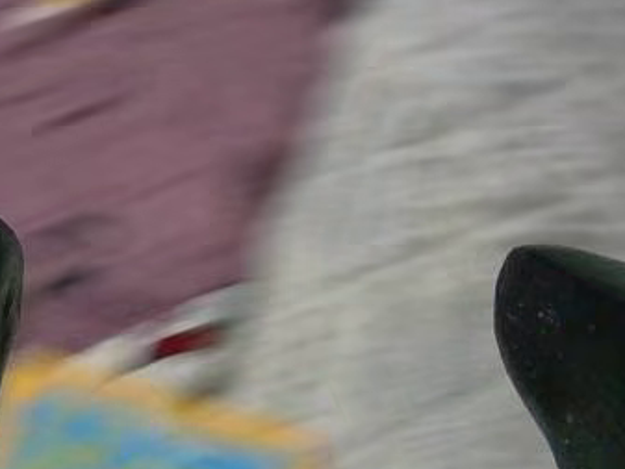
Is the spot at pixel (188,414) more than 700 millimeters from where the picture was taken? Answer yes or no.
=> No.
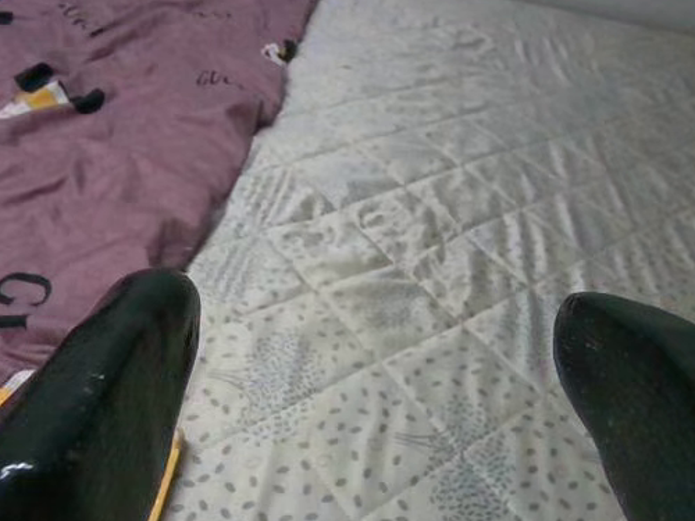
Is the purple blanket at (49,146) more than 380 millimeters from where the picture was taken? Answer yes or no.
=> Yes.
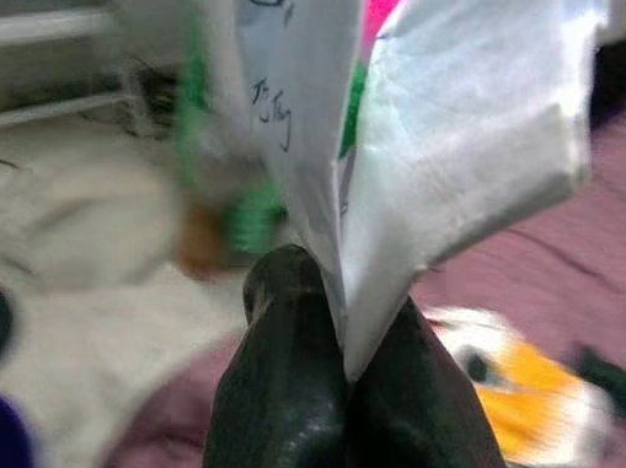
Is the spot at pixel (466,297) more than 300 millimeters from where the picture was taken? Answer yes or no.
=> Yes.
